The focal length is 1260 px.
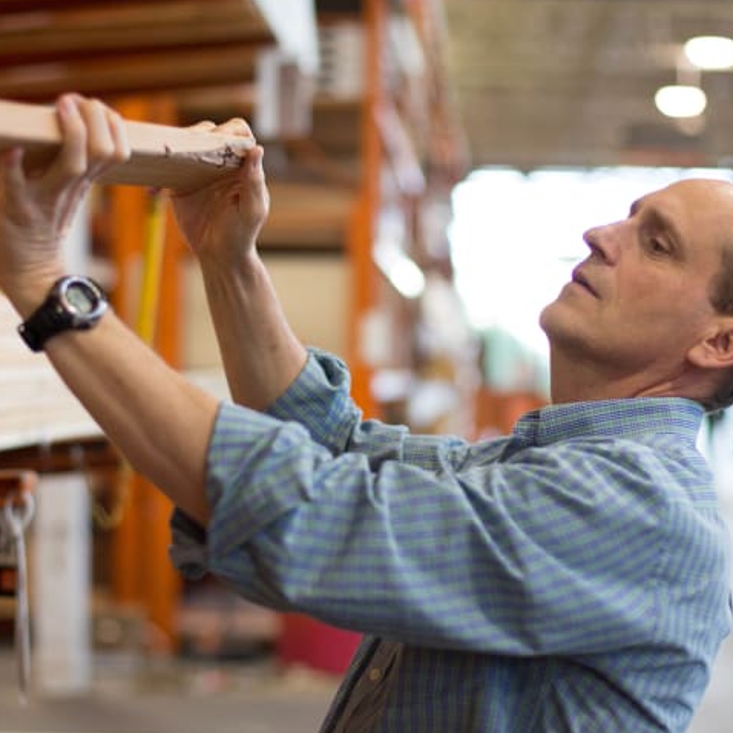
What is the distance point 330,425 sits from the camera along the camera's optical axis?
1784 mm

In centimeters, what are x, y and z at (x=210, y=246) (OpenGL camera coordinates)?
(-19, 15, -158)

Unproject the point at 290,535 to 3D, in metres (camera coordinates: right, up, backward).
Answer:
(-0.08, -0.17, -1.28)

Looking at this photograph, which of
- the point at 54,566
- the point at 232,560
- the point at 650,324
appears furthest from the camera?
the point at 54,566

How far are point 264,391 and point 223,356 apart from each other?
7 cm

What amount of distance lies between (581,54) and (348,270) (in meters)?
12.6

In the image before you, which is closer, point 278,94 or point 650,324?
point 650,324

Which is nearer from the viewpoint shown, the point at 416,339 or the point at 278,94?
the point at 278,94

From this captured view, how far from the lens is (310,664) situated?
5627 millimetres

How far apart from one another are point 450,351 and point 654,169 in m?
14.1

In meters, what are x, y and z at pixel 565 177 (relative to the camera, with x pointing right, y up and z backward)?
(4.15, 3.96, -26.26)

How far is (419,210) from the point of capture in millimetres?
9783

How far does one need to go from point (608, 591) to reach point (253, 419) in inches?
17.0

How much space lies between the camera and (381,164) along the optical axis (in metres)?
6.00

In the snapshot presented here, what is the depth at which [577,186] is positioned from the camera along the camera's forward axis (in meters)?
26.3

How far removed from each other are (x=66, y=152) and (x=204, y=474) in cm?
35

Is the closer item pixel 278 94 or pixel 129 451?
pixel 129 451

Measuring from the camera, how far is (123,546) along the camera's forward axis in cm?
616

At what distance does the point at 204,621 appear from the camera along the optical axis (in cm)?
607

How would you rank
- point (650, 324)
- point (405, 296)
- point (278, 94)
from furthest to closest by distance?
1. point (405, 296)
2. point (278, 94)
3. point (650, 324)

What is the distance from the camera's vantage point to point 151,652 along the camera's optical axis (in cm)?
592

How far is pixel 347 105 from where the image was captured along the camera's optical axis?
591 centimetres

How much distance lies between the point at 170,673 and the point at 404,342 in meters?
3.40
